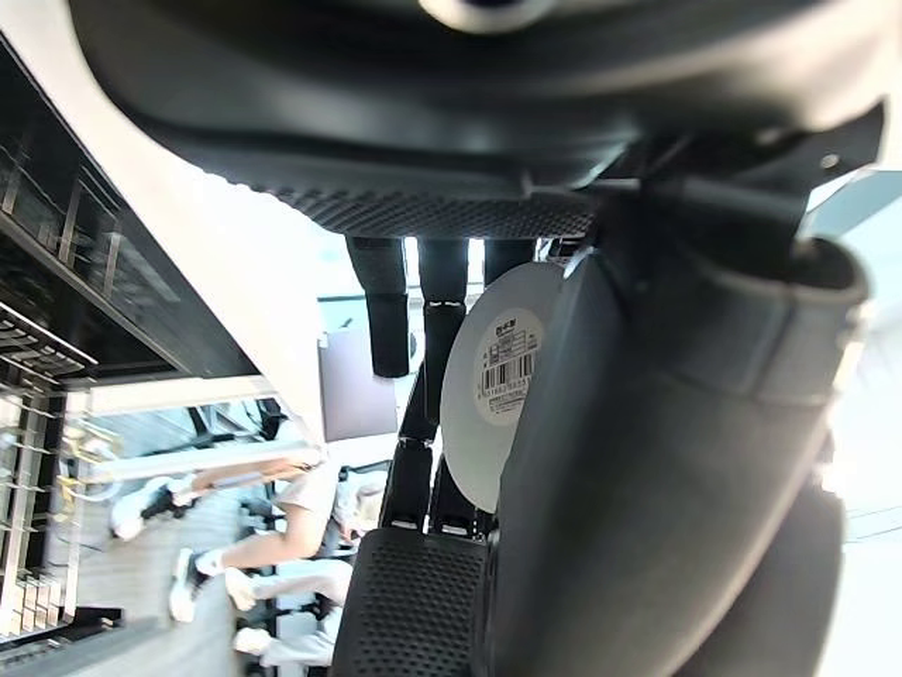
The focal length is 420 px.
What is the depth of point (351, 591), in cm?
13.3
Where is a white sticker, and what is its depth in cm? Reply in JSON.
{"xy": [512, 339], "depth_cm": 9.8}
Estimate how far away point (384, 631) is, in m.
0.12
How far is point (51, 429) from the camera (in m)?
0.54
